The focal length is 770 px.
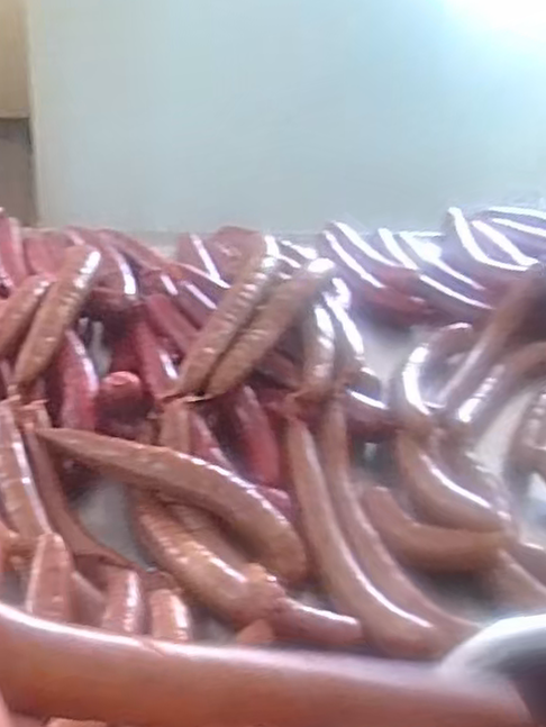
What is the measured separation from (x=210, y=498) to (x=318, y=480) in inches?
5.15

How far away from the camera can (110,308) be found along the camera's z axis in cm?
88.5

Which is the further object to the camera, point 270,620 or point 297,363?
point 297,363

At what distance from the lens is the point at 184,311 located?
877 mm

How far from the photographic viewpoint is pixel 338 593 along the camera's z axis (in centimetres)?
64.1

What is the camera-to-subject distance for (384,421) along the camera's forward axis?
828 millimetres

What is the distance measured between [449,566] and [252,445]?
0.224m

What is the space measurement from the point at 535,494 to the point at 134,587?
484 millimetres

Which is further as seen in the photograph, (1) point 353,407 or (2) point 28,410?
(1) point 353,407

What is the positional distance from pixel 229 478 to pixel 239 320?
21.7cm

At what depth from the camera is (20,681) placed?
266 mm

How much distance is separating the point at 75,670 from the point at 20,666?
0.021 metres

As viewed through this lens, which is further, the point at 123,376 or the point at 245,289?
the point at 245,289

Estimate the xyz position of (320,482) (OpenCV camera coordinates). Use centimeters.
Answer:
(4.6, 11.8, 75.5)

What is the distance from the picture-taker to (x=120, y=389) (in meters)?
0.729

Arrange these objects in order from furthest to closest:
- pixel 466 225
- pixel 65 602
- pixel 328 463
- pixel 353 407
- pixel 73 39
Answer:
1. pixel 73 39
2. pixel 466 225
3. pixel 353 407
4. pixel 328 463
5. pixel 65 602

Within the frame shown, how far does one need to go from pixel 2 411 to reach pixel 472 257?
0.761 meters

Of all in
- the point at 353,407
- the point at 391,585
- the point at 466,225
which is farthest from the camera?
the point at 466,225

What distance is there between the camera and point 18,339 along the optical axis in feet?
2.576

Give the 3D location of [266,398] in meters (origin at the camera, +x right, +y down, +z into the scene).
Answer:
(-0.008, 0.039, 0.837)

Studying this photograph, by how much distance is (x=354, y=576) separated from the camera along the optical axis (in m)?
0.654

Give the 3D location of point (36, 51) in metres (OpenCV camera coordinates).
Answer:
(-0.767, -0.986, 2.597)

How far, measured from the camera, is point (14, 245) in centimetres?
105.5
